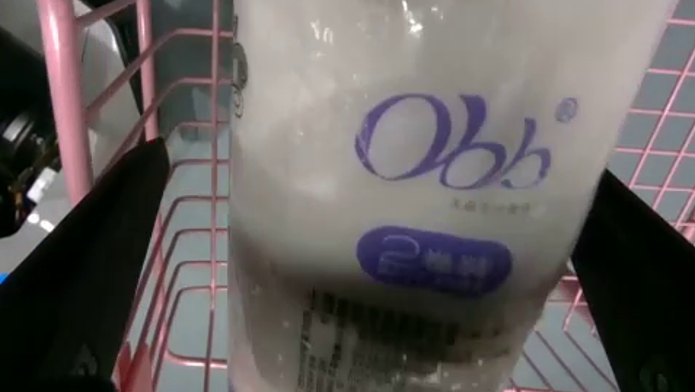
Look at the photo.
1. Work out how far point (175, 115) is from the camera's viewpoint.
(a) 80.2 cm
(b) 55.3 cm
(a) 80.2 cm
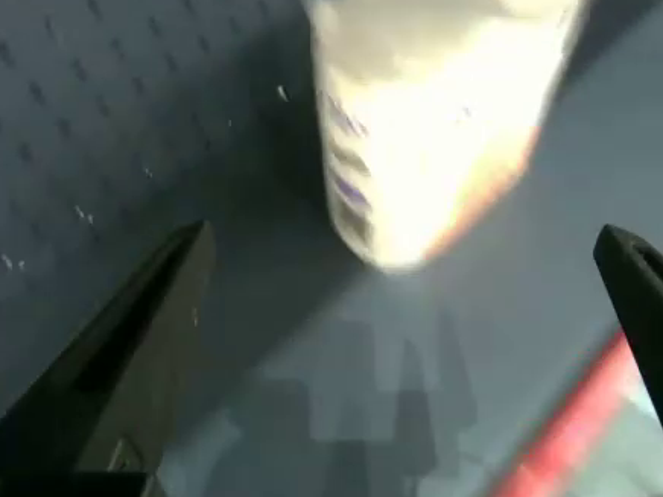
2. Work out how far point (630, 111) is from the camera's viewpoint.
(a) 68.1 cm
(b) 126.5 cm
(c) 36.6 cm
(c) 36.6 cm
